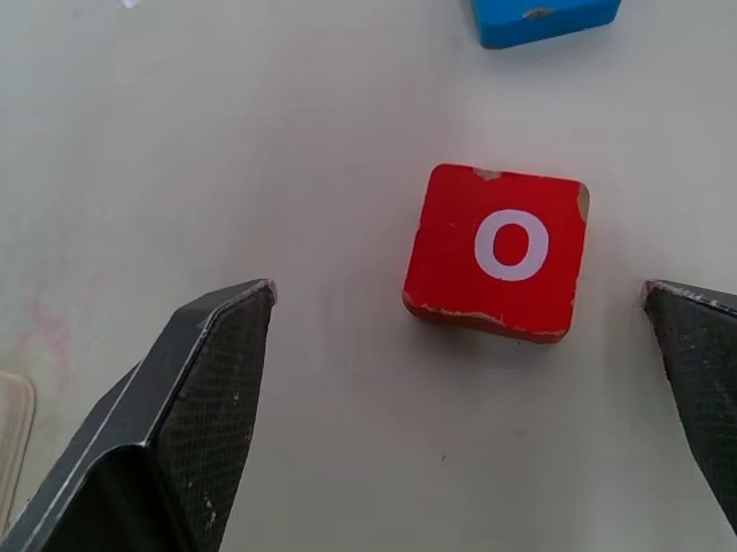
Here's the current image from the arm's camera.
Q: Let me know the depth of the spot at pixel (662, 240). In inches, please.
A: 4.1
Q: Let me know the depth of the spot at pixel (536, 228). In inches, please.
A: 3.9
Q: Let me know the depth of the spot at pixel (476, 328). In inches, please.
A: 4.0
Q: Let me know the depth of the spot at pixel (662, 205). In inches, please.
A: 4.1
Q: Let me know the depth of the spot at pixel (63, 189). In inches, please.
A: 5.2
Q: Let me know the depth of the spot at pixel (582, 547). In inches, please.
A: 3.6
